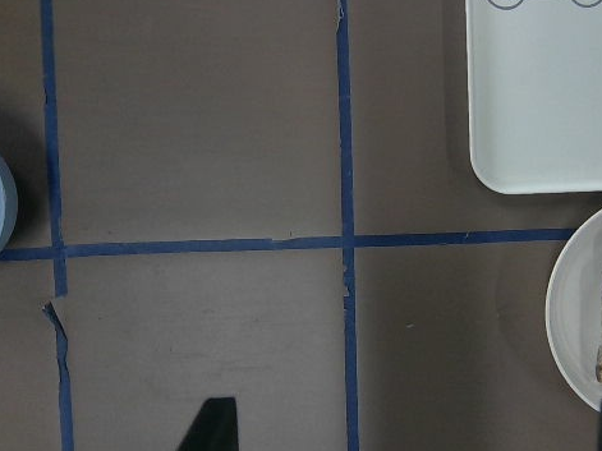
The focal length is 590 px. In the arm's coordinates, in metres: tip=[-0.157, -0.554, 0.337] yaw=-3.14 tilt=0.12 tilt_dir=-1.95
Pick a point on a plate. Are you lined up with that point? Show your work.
Plate: pixel (575, 284)
Spot straight below the gripper: (368, 268)
Gap right in the picture ≈ 0.175 m
Gap up in the picture ≈ -0.017 m
Picture right, in the arm's axes = (cos(yaw), sin(yaw)) = (cos(-3.14), sin(-3.14)) = (-1.000, -0.002)
Picture up, in the arm's axes = (-sin(yaw), cos(yaw)) = (0.002, -1.000)
Move = gap right · picture right + gap up · picture up = 0.175 · (-1.000, -0.002) + (-0.017) · (0.002, -1.000) = (-0.175, 0.017) m
New position = tip + move = (-0.157, -0.554) + (-0.175, 0.017) = (-0.332, -0.537) m
Length of the move = √((-0.175)² + 0.017²) = 0.176 m
Lined up (within 0.02 m)? 0.176 ≥ 0.02, so no
